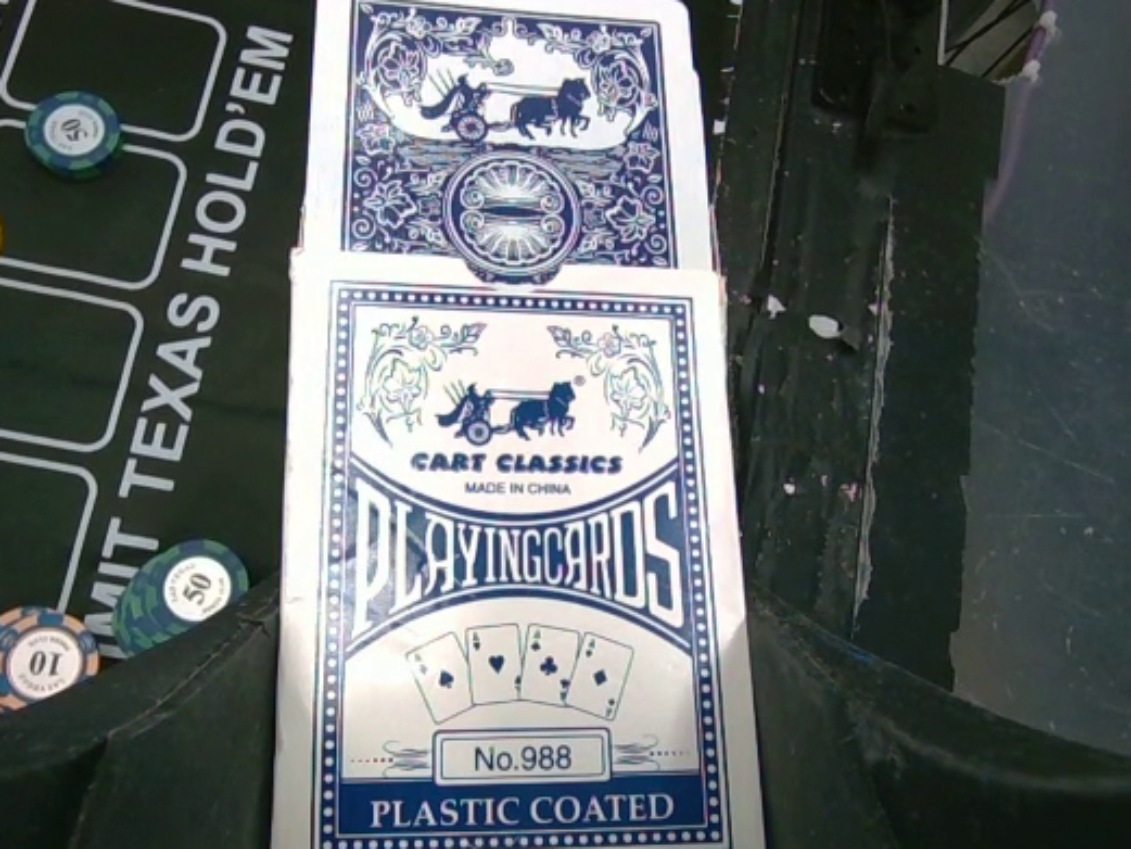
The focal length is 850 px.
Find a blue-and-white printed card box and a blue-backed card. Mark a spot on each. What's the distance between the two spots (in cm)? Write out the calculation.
Blue-and-white printed card box: at (517, 680), depth ≈ 10.9 cm
Blue-backed card: at (513, 129), depth ≈ 13.1 cm
Gap across the image ≈ 8.0 cm
Depth gap = 13.1 - 10.9 = 2.2 cm
Straight-line distance = sqrt(gap across the image^2 + depth gap^2) = sqrt(8.0^2 + 2.2^2) = 8.3 cm
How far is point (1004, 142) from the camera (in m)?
0.488
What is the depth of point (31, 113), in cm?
39.9
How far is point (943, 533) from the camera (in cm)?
42.9
